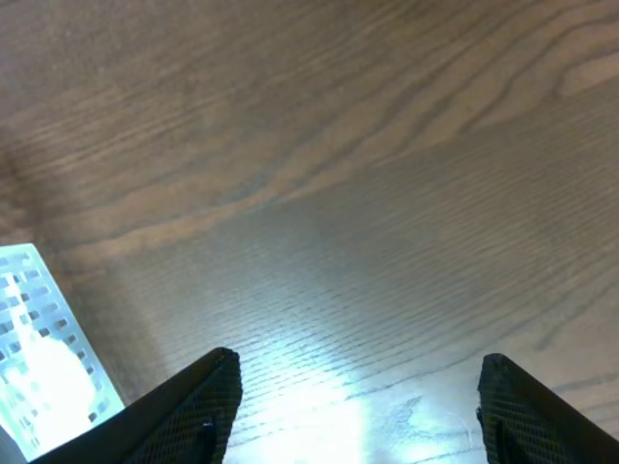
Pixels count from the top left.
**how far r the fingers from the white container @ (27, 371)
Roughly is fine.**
Distance is 27 centimetres.

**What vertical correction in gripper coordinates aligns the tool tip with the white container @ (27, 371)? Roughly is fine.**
It's 12 centimetres down.

